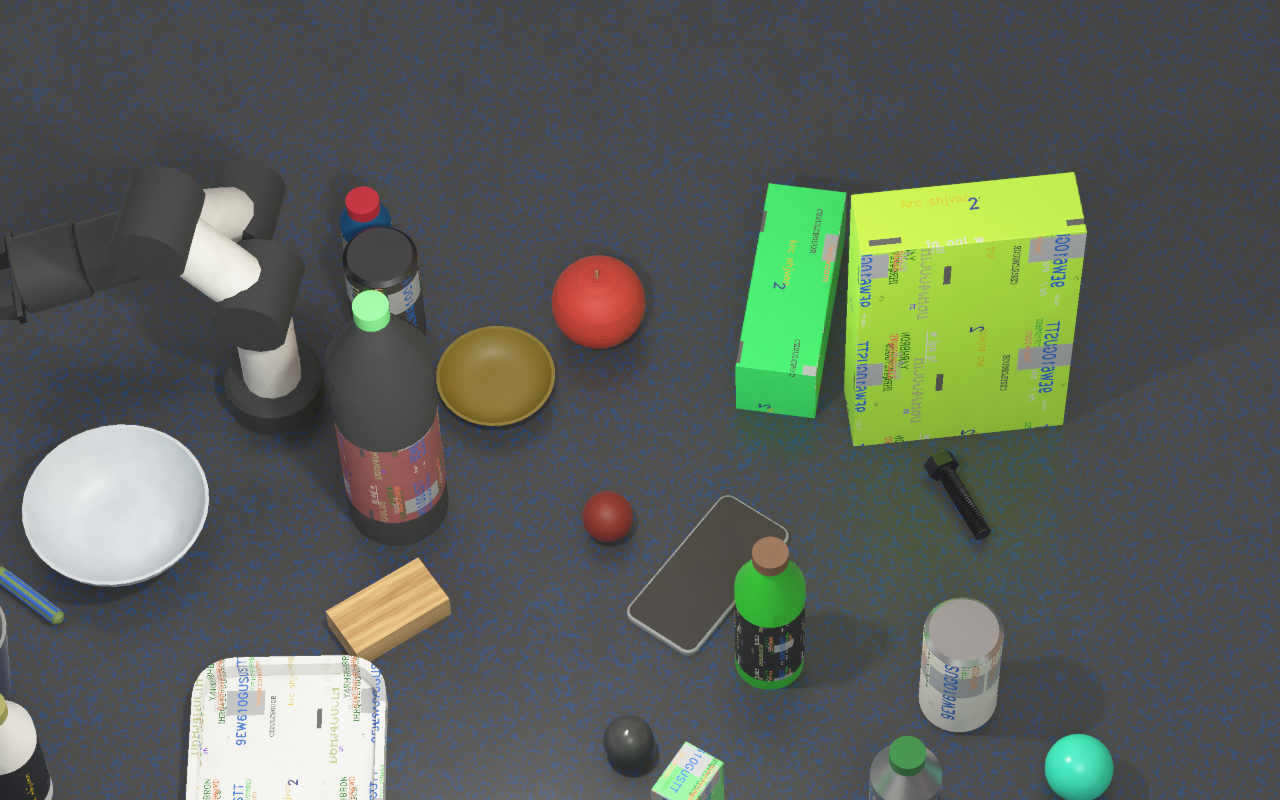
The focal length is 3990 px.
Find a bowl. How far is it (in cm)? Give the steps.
Location: (115, 505)
Edges: (22, 506), (207, 506)
Apparent size = 207 - 22 = 185 px
True size ≈ 16.0 cm
Depth = focal length * true size / apparent size = 3990 * 16.0 / 185 = 345.1 cm
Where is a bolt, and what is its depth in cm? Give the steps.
Location: (957, 491)
Edges: (934, 454), (988, 535)
Apparent size = sqrt((988 - 934)^2 + (535 - 454)^2) = 97 px
True size ≈ 8.8 cm
Depth = focal length * true size / apparent size = 3990 * 8.8 / 97 = 362.0 cm
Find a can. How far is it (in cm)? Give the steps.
Location: (960, 664)
Edges: (921, 662), (999, 668)
Apparent size = sqrt((999 - 921)^2 + (668 - 662)^2) = 78 px
True size ≈ 6.5 cm
Depth = focal length * true size / apparent size = 3990 * 6.5 / 78 = 332.5 cm
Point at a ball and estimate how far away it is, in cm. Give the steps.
Location: (1079, 767)
Edges: (1045, 767), (1112, 767)
Apparent size = 1112 - 1045 = 67 px
True size ≈ 5.5 cm
Depth = focal length * true size / apparent size = 3990 * 5.5 / 67 = 327.5 cm
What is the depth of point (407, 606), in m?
3.421
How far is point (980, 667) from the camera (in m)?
3.277
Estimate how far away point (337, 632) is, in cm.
342.2
